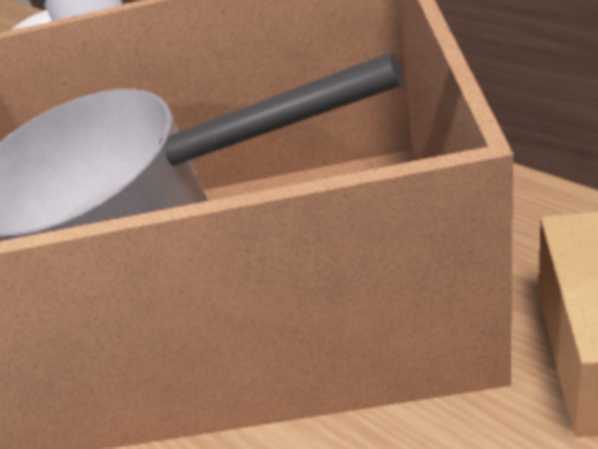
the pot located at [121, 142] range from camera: 67.3 cm
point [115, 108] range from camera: 65.0 cm
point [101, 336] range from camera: 54.1 cm
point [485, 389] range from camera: 62.2 cm
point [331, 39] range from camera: 73.7 cm
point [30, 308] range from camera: 51.6 cm
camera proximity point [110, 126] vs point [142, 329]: point [142, 329]
